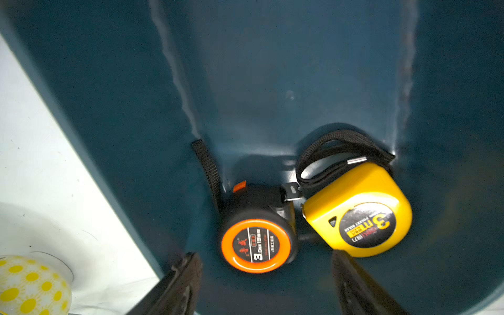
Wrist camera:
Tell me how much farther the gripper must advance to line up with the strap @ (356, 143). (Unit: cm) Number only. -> 4.6
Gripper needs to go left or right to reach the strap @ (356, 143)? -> right
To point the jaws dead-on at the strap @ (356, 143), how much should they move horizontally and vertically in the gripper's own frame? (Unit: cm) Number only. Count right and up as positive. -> [6.4, 4.3]
